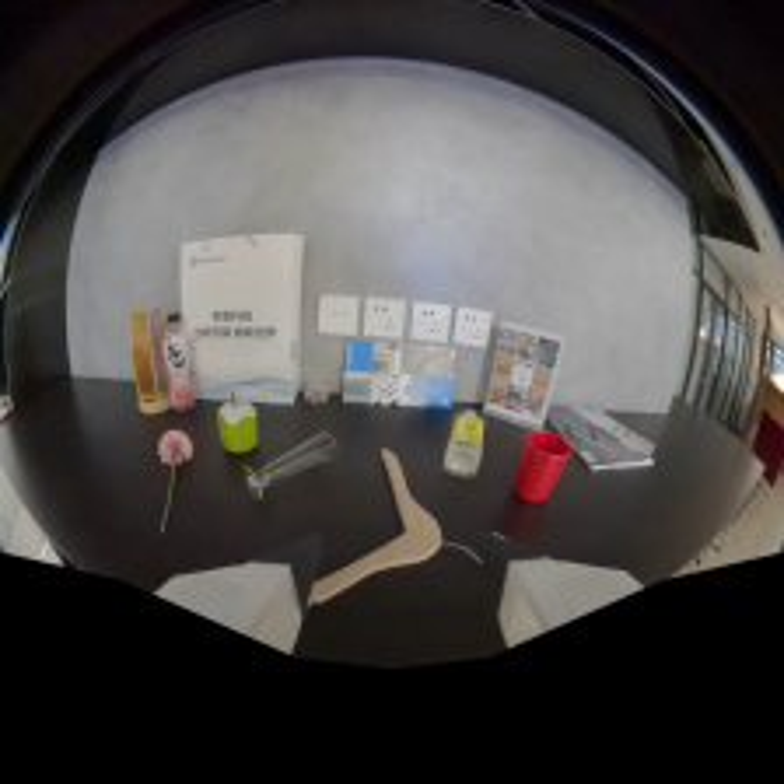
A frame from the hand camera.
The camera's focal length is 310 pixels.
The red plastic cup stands 87 mm high.
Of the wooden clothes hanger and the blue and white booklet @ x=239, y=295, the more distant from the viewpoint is the blue and white booklet.
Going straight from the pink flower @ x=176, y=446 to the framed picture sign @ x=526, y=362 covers 691 mm.
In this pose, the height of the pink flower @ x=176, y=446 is 37 mm.
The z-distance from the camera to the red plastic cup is 368 mm.
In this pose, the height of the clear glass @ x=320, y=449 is 31 mm.
